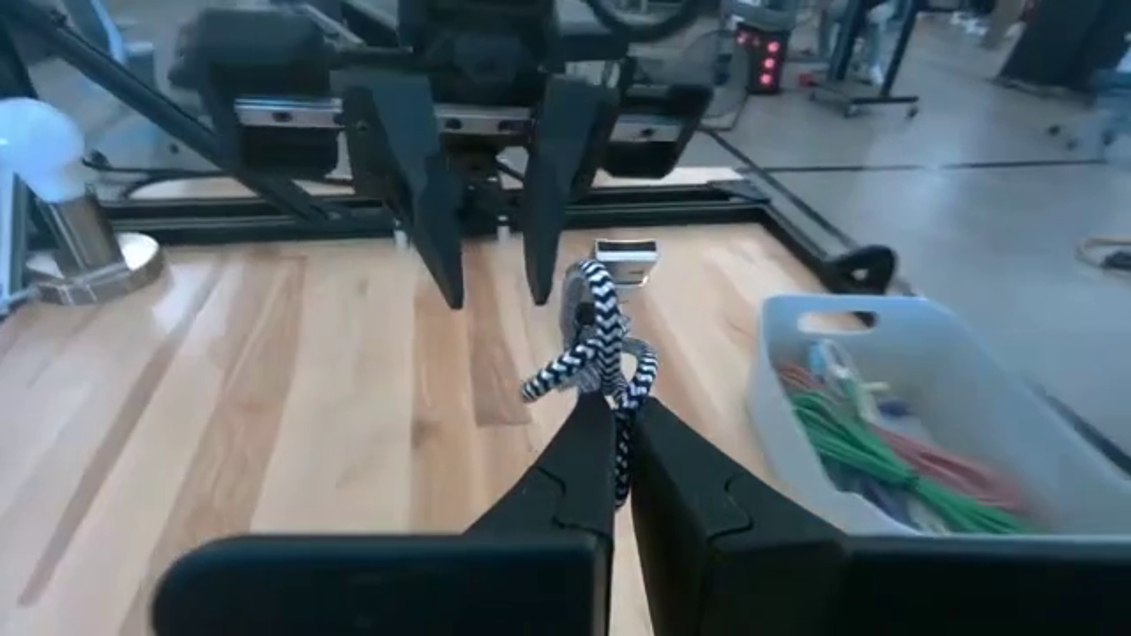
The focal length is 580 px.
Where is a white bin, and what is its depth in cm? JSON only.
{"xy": [983, 414], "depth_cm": 37.0}
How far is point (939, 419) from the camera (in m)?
0.41
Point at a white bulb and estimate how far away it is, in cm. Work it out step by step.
Location: (41, 135)
Endpoints: (43, 103), (43, 200)
Span in pixels = 200 - 103 = 97 px
Actual span ≈ 7.8 cm
Distance = focal length * actual span / span in pixels = 580 * 7.8 / 97 = 46.6 cm
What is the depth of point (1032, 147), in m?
4.19
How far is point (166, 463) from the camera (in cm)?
36.2
